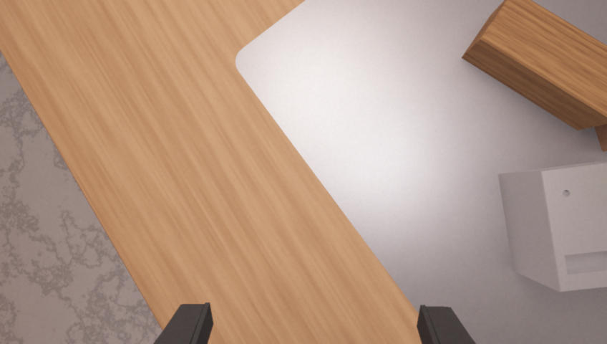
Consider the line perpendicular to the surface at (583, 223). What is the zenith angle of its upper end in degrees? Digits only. 0
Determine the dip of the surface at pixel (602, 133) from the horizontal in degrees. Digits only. 90
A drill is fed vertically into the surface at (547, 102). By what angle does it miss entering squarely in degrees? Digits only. 90
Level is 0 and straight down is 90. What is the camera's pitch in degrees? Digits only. 85
